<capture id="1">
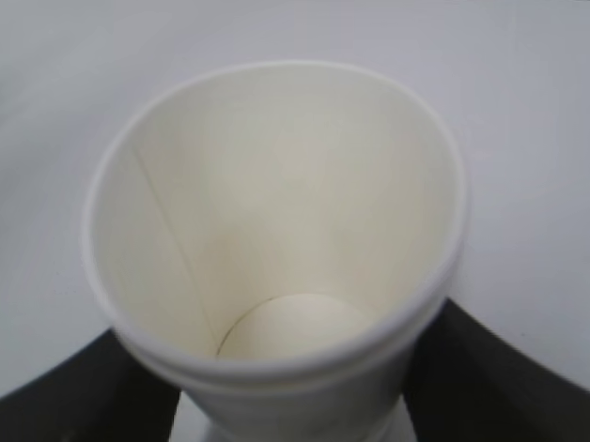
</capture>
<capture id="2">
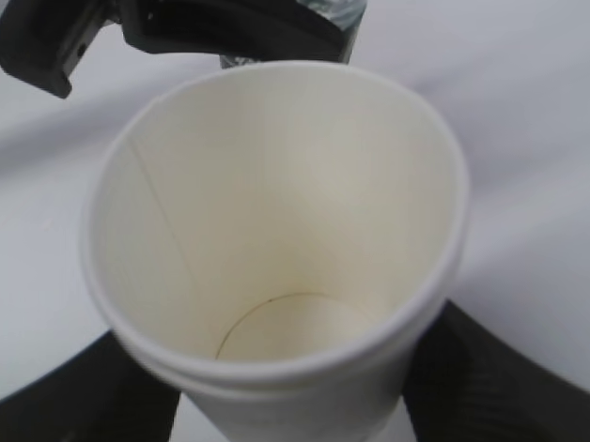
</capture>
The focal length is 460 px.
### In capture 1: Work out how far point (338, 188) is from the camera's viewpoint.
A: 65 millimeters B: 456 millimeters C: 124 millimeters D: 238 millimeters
C: 124 millimeters

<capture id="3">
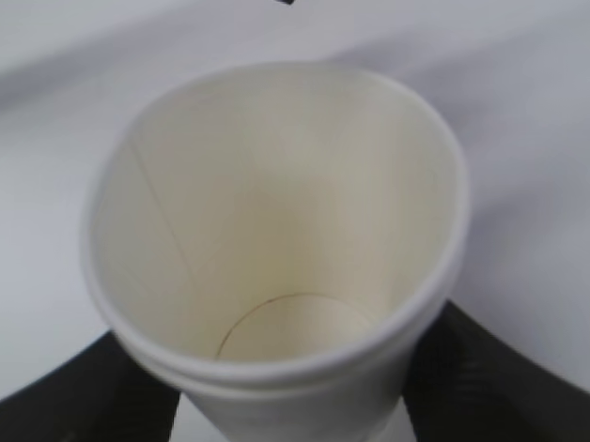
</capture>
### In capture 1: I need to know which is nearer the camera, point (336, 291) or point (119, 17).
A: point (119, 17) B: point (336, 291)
B: point (336, 291)

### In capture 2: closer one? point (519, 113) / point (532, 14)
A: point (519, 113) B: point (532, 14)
A: point (519, 113)

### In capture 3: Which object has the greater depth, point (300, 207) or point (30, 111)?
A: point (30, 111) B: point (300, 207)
A: point (30, 111)

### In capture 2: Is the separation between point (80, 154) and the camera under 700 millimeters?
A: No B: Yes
B: Yes

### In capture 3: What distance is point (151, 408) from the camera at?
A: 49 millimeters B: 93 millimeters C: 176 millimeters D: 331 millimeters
B: 93 millimeters

